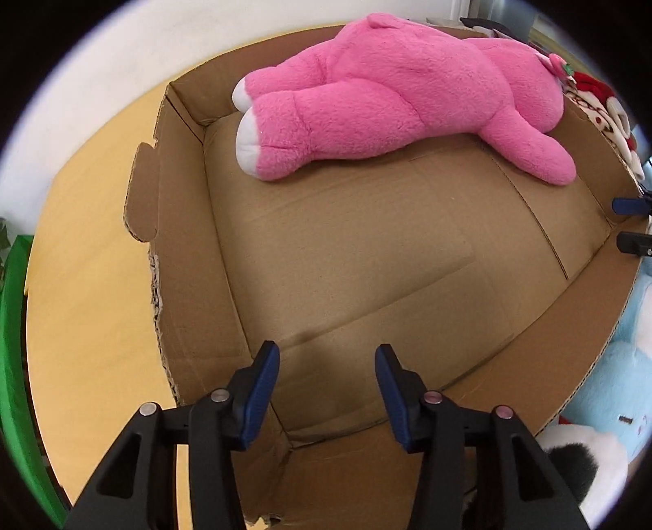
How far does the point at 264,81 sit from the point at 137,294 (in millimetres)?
210

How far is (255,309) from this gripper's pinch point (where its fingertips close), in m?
0.06

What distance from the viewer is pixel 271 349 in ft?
0.35

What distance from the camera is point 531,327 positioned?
13.7 centimetres

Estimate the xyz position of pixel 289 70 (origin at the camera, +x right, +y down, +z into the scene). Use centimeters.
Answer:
(-2.9, -16.2, 14.1)

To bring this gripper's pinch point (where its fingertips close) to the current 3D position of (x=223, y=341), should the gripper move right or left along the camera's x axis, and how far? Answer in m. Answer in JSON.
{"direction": "left", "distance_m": 0.057}

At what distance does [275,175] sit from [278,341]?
11.4 centimetres

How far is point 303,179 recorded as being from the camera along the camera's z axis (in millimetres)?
181

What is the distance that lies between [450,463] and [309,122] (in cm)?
18.1

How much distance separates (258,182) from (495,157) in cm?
22.0

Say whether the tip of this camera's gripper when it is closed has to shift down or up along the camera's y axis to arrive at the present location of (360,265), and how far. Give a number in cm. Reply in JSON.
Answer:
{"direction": "up", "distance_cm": 4.5}

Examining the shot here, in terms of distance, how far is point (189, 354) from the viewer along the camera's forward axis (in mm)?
98

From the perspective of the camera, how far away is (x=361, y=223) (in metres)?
0.17

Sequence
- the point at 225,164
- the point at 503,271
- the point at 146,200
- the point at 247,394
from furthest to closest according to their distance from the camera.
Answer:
the point at 225,164
the point at 503,271
the point at 146,200
the point at 247,394

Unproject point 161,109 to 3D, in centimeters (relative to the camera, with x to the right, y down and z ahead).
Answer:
(-13.0, -13.5, 13.0)

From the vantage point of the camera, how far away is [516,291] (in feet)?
0.49

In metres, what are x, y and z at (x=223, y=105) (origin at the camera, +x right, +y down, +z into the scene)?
(-0.101, -0.171, 0.185)

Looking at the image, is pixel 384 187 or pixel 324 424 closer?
pixel 324 424

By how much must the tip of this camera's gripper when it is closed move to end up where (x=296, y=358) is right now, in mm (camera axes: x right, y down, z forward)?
(-18, 13, 17)

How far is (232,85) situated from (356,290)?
205mm

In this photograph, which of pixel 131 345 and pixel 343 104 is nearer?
pixel 343 104

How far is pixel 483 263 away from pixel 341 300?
10.8 cm

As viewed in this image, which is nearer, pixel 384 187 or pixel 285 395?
pixel 285 395

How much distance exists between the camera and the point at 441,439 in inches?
2.11

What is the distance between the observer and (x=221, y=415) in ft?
0.21

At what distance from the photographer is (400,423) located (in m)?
0.07

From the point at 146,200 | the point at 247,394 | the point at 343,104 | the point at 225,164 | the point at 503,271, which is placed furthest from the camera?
the point at 225,164
